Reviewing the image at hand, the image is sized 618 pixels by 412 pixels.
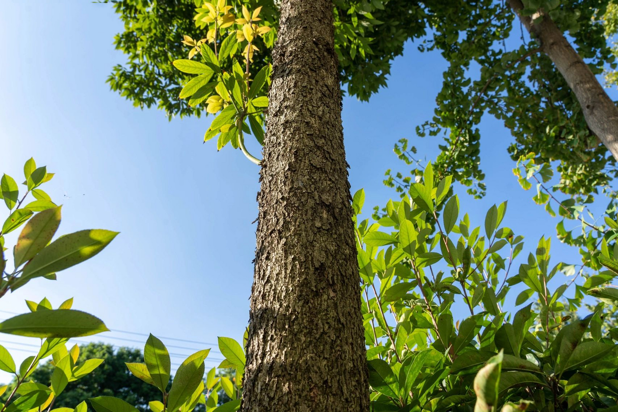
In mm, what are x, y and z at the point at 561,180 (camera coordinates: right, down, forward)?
(3074, -307, 4145)

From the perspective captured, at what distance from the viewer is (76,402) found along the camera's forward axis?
13984 mm

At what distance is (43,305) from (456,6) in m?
4.38

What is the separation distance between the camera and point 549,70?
11.7ft

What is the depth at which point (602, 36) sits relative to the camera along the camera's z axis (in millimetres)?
3373

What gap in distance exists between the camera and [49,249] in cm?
36

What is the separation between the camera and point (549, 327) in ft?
2.55

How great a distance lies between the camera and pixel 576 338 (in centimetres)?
48

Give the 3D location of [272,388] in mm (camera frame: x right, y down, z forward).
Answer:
(-49, 247, 462)

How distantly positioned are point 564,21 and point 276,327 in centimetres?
383

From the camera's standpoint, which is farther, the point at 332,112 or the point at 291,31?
the point at 291,31

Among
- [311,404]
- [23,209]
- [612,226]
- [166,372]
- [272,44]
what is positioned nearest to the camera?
[311,404]

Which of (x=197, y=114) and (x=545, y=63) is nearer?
(x=545, y=63)

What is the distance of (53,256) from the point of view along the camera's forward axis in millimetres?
361

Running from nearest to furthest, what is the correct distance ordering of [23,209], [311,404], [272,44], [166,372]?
[311,404], [166,372], [23,209], [272,44]

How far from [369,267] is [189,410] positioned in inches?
19.8

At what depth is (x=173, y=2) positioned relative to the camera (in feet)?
13.1

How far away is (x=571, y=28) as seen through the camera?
3.00m

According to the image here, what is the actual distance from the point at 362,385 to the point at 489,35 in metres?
4.34

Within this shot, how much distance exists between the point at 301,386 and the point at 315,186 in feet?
1.19

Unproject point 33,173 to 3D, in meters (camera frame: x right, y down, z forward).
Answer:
(-0.66, -0.08, 0.82)

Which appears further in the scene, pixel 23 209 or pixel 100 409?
pixel 23 209

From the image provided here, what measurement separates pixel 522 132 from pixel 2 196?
4.50 m
